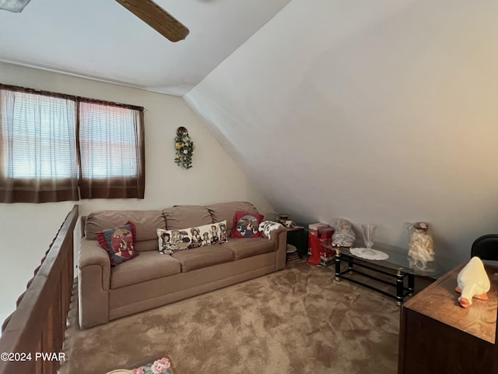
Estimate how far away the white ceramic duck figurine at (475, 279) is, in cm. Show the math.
Edge pixels: (471, 257), (471, 304)
Actual size ~ 28.8 cm
Size in the image = 304 - 257 = 47 px
Focal length ~ 250 px
Depth = focal length * actual size / size in the image = 250 * 28.8 / 47 = 153.2 cm
